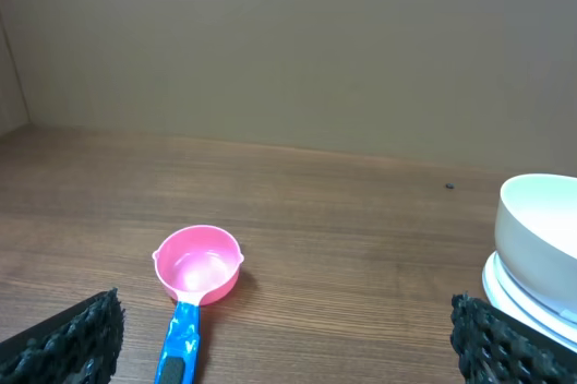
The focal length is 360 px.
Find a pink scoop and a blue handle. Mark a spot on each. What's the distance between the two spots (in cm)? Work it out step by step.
Pink scoop: pixel (199, 258), depth ≈ 32.8 cm
Blue handle: pixel (181, 342), depth ≈ 25.3 cm
Offset across the image ≈ 4.7 cm
Depth offset = 32.8 - 25.3 = 7.5 cm
Distance = √(offset across the image² + depth offset²) = √(4.7² + 7.5²) = 8.9 cm
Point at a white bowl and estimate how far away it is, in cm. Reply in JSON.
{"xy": [569, 222], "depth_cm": 35.8}
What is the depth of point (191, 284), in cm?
31.2
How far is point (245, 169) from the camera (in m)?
0.54
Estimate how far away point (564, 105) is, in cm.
55.4
